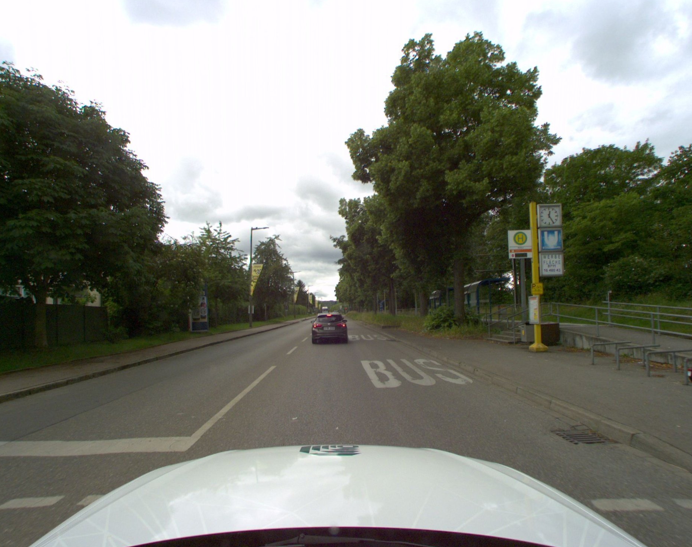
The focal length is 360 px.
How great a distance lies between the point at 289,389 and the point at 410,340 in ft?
33.7

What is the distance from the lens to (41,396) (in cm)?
711

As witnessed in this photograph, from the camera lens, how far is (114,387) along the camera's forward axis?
7935 millimetres

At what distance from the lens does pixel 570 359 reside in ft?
32.7

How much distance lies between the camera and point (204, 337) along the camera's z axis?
22.8 meters

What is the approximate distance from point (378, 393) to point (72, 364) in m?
10.6

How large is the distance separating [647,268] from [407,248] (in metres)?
17.7

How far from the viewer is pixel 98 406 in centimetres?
613

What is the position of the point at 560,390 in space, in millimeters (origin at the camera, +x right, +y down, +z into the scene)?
(3565, 1945, 6104)

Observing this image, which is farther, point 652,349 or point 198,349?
point 198,349

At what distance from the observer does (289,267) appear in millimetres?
54379

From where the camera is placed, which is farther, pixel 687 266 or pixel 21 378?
pixel 687 266

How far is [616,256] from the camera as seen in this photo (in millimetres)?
31709

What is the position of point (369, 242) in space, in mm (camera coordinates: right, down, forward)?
(1660, -2273, 28312)

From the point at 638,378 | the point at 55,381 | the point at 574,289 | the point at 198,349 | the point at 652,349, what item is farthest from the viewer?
the point at 574,289

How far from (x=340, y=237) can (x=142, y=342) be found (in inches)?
727

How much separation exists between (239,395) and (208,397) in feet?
1.90

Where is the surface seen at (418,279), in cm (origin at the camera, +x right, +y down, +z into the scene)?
(495, 48, 2574)

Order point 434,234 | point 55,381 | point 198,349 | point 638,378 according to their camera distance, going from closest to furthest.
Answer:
1. point 638,378
2. point 55,381
3. point 198,349
4. point 434,234

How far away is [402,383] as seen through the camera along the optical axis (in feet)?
24.1

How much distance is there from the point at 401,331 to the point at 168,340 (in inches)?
558

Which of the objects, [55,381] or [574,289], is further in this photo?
[574,289]

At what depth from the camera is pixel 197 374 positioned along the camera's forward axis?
363 inches
